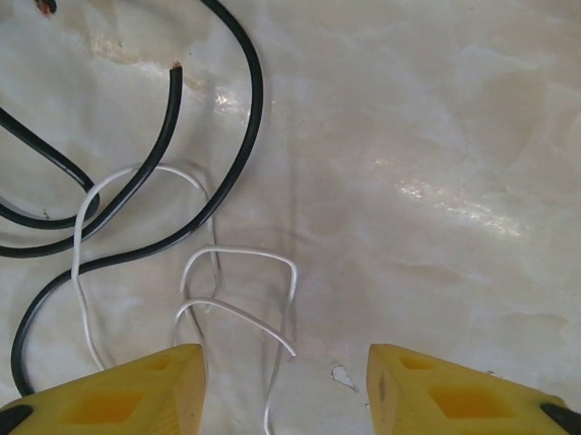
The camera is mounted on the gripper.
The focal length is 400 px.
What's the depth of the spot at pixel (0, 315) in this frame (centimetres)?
14.2 cm
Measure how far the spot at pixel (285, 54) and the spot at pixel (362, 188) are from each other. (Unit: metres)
0.045 m
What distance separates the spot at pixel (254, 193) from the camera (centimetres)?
12.4 cm
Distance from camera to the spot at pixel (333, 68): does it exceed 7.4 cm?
yes
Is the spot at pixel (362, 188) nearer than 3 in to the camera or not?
no
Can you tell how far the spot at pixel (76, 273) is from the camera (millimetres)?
127 mm
